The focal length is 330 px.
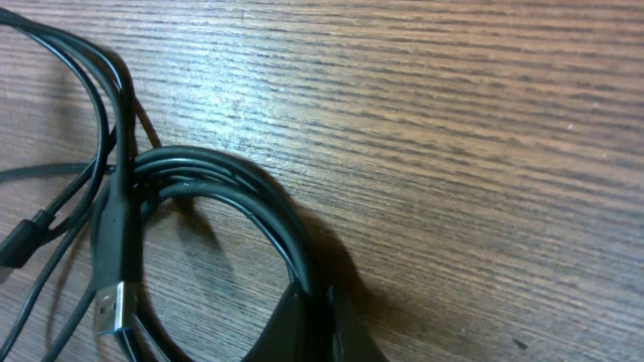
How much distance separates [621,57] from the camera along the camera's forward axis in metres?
0.081

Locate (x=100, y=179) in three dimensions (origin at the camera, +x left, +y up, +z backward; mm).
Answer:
(86, 0, -127)

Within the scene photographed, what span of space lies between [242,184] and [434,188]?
6.0cm

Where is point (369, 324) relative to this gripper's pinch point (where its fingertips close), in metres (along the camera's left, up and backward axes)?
(-0.016, -0.010, -0.006)

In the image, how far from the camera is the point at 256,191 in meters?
0.107

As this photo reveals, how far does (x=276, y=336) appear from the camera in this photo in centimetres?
6.3

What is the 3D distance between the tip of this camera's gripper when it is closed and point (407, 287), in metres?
0.027

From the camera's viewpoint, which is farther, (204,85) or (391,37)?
(204,85)

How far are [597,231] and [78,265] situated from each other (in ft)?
0.606

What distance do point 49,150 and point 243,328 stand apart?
11.7cm

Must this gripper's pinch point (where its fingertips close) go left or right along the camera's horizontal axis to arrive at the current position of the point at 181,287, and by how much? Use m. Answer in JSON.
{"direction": "left", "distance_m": 0.052}

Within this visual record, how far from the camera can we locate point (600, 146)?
0.082 metres

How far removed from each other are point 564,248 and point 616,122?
34 millimetres

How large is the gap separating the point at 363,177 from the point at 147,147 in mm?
85

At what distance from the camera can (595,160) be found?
0.082m

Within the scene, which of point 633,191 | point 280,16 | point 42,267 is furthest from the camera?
point 42,267

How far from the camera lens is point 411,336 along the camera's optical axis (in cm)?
9.7

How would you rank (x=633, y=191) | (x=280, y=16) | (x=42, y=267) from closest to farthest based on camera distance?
1. (x=633, y=191)
2. (x=280, y=16)
3. (x=42, y=267)

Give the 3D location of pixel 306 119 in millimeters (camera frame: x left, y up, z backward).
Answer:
(4, 20, -106)

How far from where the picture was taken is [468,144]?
0.091 m

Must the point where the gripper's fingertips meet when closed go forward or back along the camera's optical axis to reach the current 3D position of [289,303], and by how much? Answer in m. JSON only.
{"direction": "back", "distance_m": 0.017}

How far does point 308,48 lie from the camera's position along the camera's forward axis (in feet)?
0.347

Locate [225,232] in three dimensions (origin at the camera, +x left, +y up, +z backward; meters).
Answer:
(0.033, -0.019, -0.116)

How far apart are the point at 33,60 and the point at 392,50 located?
6.27 inches

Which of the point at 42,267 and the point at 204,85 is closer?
the point at 204,85

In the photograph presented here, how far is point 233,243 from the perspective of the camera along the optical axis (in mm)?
115

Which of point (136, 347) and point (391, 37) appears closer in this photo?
point (391, 37)
